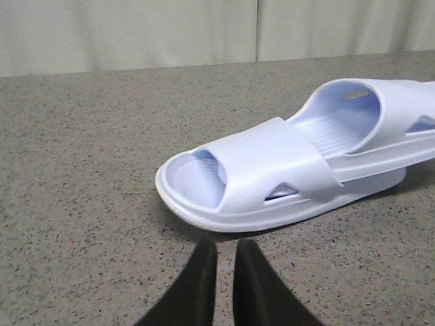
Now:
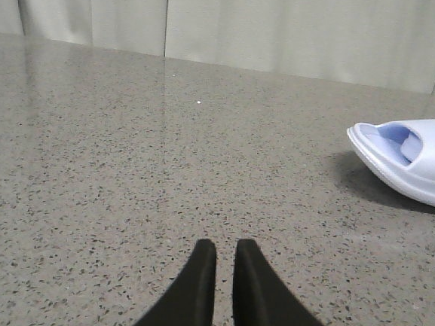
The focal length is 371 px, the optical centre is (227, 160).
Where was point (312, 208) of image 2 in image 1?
[133, 279]
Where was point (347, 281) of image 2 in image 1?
out of view
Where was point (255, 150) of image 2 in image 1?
[67, 211]
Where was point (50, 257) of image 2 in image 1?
out of view
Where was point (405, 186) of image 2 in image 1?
[220, 226]
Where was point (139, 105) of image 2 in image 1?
out of view
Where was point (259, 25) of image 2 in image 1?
[55, 23]
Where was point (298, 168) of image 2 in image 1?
[118, 221]
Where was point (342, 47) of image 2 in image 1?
[158, 31]
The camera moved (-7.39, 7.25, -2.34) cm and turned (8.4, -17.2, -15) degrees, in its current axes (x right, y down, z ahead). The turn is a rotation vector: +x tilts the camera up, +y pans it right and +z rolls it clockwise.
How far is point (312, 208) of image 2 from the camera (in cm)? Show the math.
Match in image 1: (133, 279)
Lens distortion: small
Without the rotation = (133, 279) rotated by (-8.4, 17.2, 15) degrees = (208, 321)
Disparity in y = 321 - 208 = 113 px
Pixels from centre = 321 - 160 = 161 px
Depth = (focal length × move down - pixels from centre × move ahead) / disparity = (371 × 7.25 - 161 × (-2.34)) / 113 = (2689.75 - (-376.74)) / 113 = 3066.49 / 113 = 27.1 cm
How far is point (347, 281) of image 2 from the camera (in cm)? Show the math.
Match in image 1: out of view, so can't triangulate
Depth ≈ 21.2 cm
